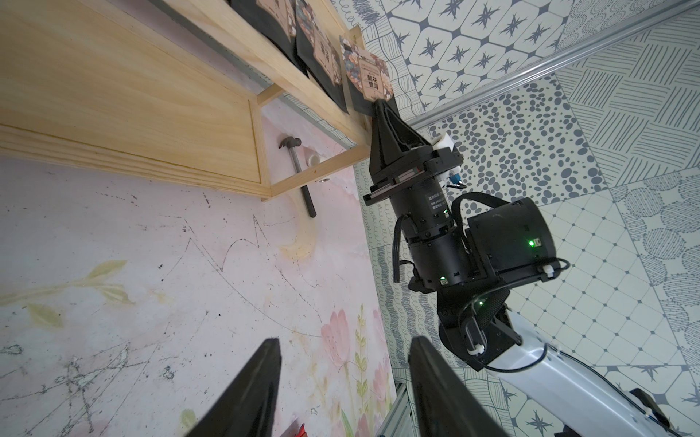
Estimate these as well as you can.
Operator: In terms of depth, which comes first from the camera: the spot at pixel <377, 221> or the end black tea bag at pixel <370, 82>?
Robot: the end black tea bag at pixel <370, 82>
